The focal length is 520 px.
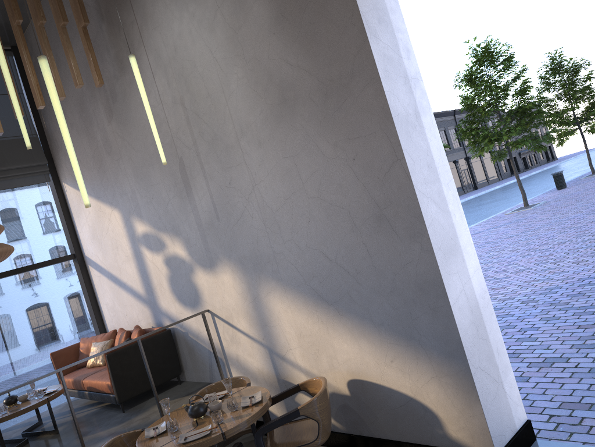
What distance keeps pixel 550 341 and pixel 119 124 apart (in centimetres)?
552

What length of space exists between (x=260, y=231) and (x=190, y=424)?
5.59ft

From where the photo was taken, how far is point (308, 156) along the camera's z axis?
4.04 metres

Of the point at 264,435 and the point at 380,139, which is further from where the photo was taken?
the point at 264,435

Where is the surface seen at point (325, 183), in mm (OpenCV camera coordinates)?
(217, -311, 3968)

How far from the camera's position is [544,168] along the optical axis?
50.5 meters

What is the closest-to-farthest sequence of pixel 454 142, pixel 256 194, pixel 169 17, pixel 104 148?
pixel 256 194 → pixel 169 17 → pixel 104 148 → pixel 454 142

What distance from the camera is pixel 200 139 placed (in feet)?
16.5

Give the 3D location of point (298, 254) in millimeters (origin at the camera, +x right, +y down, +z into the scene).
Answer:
(12, 264, 4375)

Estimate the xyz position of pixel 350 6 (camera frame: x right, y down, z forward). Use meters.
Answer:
(0.35, -1.45, 3.45)

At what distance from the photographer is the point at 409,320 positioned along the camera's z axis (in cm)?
368

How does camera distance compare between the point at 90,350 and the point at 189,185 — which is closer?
the point at 189,185

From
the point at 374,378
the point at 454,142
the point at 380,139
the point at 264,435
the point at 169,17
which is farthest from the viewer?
the point at 454,142

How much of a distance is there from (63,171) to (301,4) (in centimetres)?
544

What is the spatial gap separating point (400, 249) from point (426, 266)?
0.73 ft

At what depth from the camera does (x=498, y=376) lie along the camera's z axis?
11.8 feet

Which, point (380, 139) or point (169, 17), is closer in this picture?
point (380, 139)

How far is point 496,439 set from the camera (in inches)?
136

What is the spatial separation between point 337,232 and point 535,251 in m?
8.38

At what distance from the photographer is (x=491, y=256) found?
38.7ft

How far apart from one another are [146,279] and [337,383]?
3218mm

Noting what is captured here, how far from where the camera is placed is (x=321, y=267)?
421cm

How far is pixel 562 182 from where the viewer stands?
22949 mm
